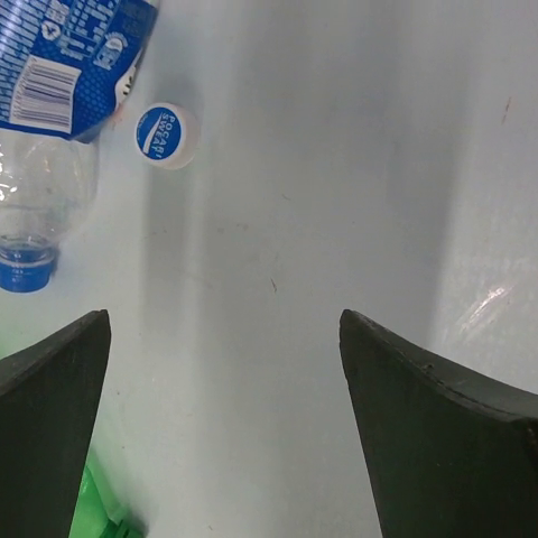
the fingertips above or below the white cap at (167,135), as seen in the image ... below
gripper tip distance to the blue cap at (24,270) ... 14.5 cm
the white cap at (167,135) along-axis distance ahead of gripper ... 10.1 cm
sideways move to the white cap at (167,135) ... 2.7 cm to the left
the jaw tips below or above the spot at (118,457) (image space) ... above
